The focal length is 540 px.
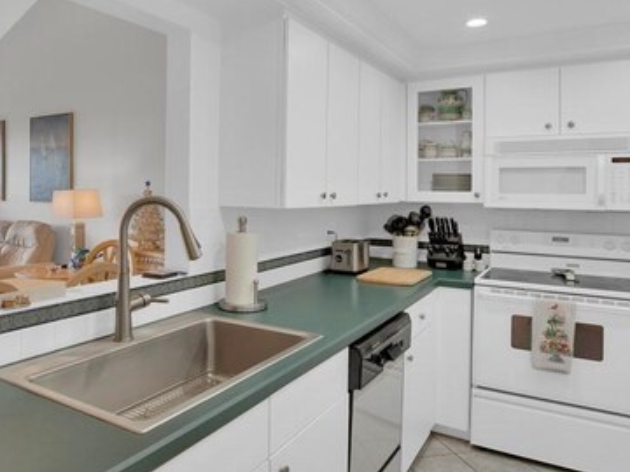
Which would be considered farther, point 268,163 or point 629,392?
point 629,392

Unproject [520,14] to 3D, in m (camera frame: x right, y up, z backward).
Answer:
(1.00, 1.10, -2.75)

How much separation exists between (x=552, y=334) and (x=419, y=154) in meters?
1.34

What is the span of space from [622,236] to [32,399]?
10.5 feet

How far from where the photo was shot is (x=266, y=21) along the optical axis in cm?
216

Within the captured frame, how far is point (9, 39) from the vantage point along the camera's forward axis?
5358 mm

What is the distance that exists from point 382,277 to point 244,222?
1.10m

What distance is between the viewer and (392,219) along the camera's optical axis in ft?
11.6

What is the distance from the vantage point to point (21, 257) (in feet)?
15.8

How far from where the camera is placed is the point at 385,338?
87.8 inches

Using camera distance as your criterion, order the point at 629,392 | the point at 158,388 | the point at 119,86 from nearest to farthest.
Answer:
1. the point at 158,388
2. the point at 629,392
3. the point at 119,86

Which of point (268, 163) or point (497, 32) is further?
point (497, 32)

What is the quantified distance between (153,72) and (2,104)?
2459 mm

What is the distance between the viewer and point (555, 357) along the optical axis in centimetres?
288

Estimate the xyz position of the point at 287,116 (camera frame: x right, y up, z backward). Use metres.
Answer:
(-0.12, 0.49, -2.17)

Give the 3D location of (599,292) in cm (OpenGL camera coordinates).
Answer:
(134, -26, -287)

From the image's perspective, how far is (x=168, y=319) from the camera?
203 centimetres

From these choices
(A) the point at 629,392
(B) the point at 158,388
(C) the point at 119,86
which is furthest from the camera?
(C) the point at 119,86

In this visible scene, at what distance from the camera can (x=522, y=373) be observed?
2971 millimetres

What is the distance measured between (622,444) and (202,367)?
205 cm

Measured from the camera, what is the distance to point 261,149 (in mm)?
2214

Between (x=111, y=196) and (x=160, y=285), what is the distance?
2809mm

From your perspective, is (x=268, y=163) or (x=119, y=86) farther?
(x=119, y=86)
